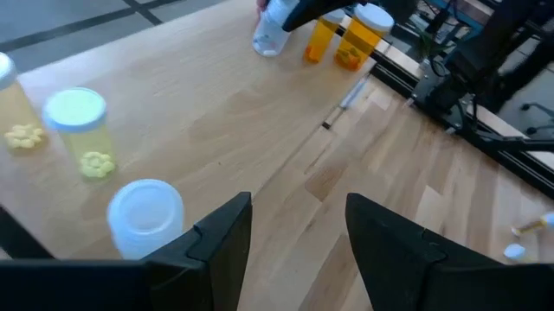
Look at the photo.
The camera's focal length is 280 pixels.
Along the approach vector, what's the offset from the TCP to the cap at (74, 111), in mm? around 42 mm
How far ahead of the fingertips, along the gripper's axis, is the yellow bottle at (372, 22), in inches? around 9.5 in
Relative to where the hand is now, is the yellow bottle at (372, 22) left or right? right
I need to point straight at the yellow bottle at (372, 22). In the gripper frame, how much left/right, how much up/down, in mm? 92 mm to the right and 91 mm up
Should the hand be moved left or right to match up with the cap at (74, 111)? left
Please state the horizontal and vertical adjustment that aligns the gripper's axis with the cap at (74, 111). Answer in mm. 113 mm to the left and 30 mm up
